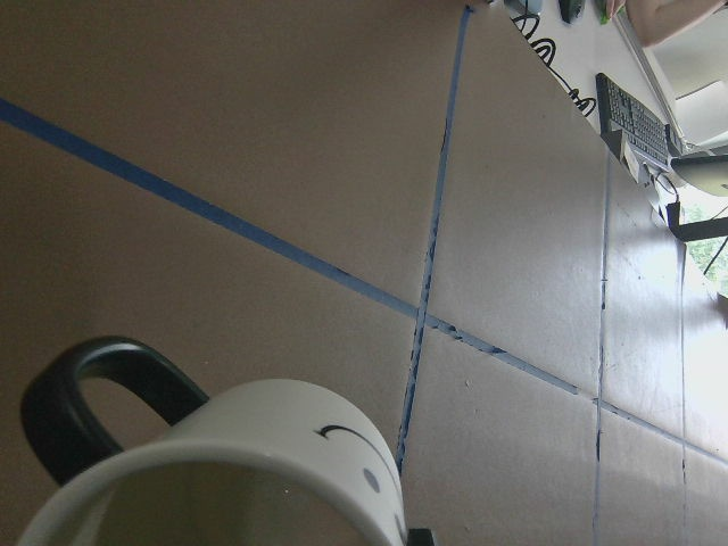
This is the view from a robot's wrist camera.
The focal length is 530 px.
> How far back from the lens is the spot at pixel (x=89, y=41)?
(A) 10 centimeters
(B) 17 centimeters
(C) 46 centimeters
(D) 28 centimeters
(D)
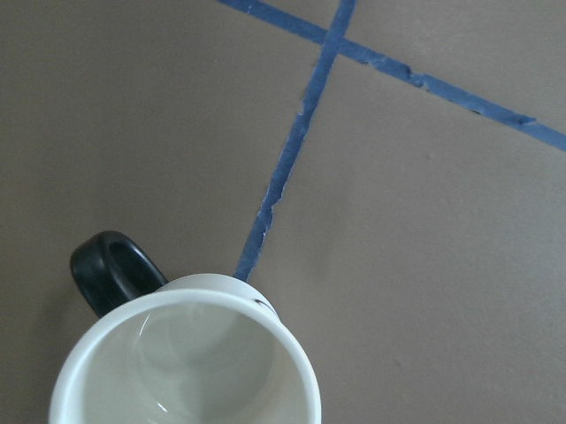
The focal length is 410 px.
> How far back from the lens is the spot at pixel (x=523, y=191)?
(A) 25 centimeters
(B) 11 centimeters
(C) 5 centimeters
(A)
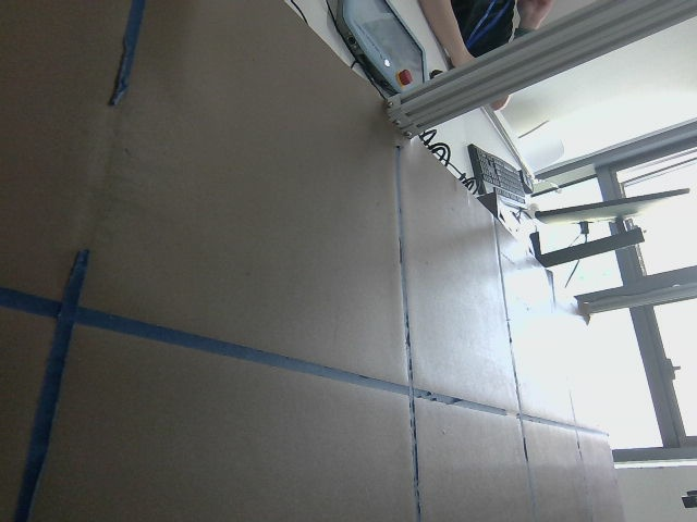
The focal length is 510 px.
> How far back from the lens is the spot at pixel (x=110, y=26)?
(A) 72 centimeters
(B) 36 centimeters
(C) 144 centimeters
(B)
